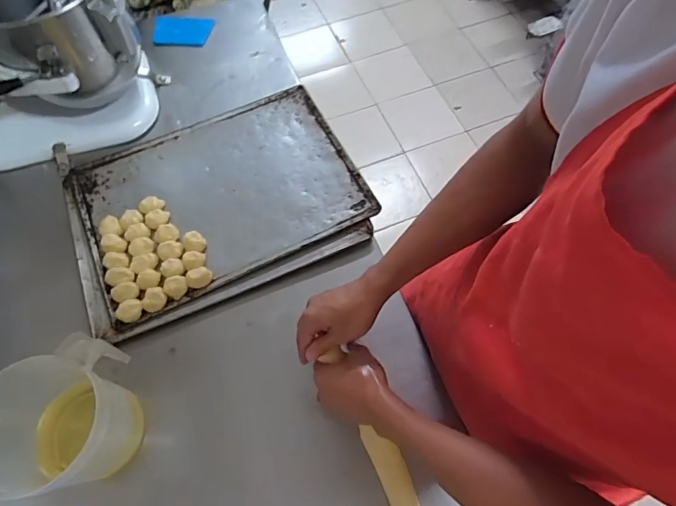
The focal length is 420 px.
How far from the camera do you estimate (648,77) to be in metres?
0.219

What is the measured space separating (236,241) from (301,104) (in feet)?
1.019

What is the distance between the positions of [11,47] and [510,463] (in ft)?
2.832

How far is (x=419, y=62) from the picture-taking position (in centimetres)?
197.6

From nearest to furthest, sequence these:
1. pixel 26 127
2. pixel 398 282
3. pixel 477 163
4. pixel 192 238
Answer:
pixel 477 163, pixel 398 282, pixel 192 238, pixel 26 127

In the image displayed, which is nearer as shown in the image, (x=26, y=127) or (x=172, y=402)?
(x=172, y=402)

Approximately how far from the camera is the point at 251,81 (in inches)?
33.76

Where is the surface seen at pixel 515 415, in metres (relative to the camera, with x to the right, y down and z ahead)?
(0.160, 0.146, 0.376)

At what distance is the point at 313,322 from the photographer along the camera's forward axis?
1.650 feet

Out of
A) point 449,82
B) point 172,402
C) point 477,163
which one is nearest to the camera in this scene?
point 477,163

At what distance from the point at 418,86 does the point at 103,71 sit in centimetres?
152.1

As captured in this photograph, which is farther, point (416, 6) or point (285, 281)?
point (416, 6)

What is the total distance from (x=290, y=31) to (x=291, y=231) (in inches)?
70.79

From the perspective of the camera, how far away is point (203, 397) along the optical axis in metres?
0.606

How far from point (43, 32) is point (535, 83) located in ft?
6.248

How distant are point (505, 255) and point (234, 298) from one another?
0.421m

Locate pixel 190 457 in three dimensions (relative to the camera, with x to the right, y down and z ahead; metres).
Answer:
(-0.199, 0.277, 0.567)

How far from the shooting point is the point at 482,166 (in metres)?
0.430

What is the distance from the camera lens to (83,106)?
0.749 m

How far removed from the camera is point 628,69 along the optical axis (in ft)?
0.766

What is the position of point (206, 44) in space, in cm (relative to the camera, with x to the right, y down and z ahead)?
(-28.5, -45.1, 90.4)

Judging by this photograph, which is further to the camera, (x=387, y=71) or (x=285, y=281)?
(x=387, y=71)

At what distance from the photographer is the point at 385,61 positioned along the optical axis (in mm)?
1983
